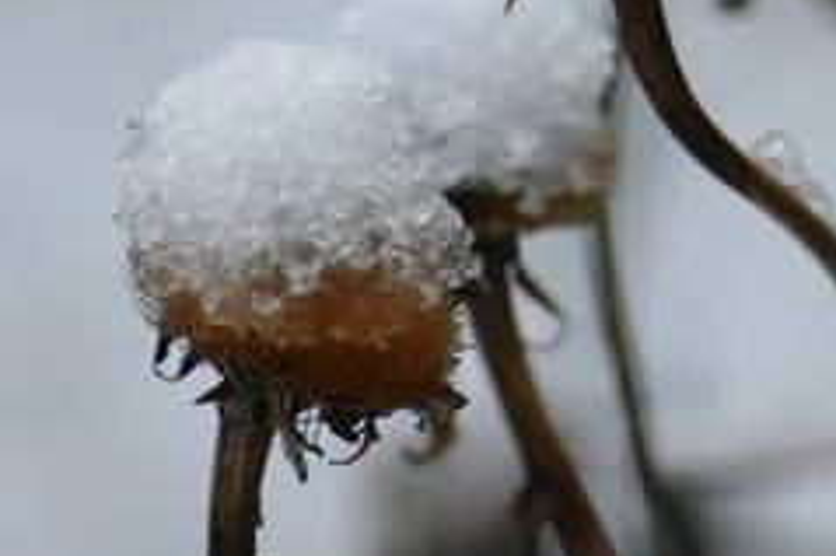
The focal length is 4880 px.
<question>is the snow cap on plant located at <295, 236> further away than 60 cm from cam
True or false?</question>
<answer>false</answer>
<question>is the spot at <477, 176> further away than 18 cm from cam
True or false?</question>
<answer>true</answer>
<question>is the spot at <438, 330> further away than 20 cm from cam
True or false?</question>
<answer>true</answer>
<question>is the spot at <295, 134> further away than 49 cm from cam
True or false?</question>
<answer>false</answer>
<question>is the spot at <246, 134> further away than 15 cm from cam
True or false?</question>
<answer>true</answer>
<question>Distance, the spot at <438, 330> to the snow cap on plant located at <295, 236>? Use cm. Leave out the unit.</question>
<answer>1.2</answer>
